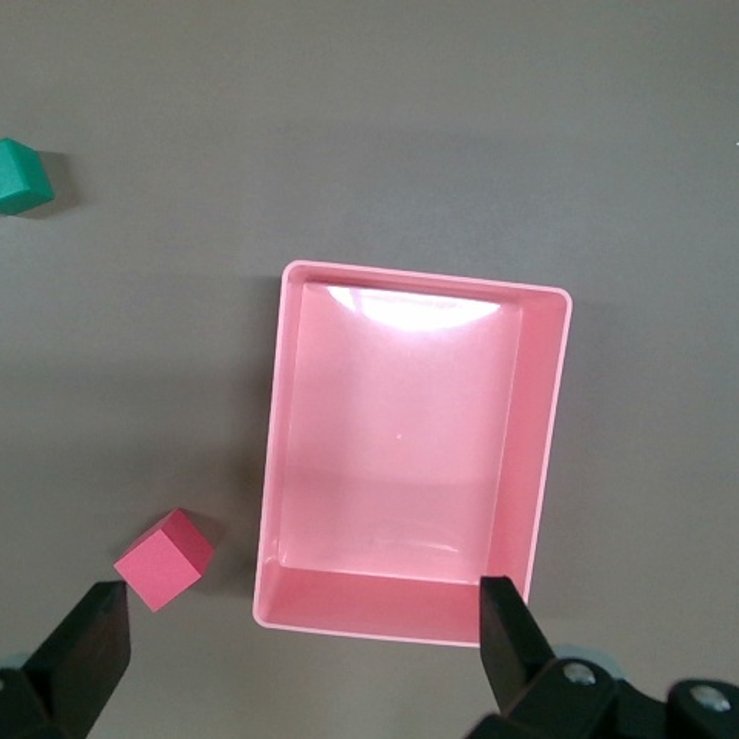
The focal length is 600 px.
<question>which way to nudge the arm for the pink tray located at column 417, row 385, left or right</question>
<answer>right</answer>
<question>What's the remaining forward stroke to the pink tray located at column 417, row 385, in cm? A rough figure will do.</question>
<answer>43</answer>
